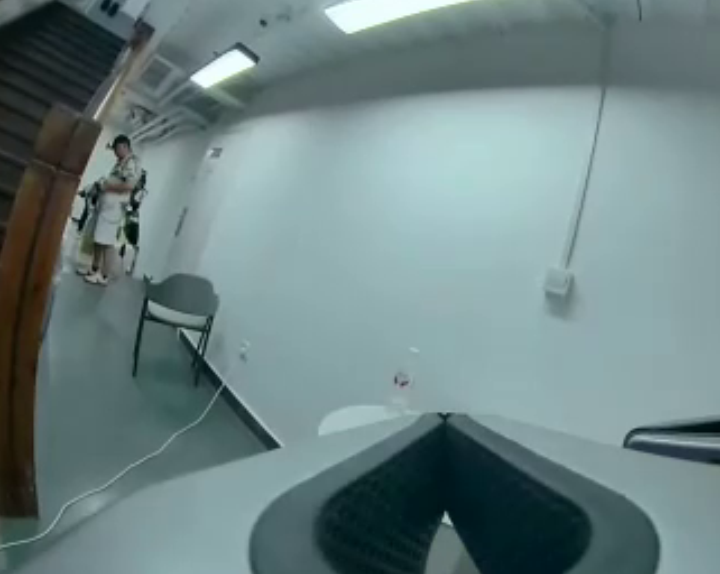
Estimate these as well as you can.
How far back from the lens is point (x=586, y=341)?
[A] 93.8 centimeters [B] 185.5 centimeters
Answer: [A] 93.8 centimeters
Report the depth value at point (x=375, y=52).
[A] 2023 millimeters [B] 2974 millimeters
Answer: [A] 2023 millimeters
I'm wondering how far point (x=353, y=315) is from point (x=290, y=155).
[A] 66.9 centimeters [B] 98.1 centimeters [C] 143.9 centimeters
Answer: [C] 143.9 centimeters
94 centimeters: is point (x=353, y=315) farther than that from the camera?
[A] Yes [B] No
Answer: [A] Yes
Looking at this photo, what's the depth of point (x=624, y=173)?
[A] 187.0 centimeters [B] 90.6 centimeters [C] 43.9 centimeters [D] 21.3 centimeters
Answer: [B] 90.6 centimeters
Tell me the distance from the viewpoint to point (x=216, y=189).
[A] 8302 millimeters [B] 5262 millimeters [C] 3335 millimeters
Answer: [C] 3335 millimeters
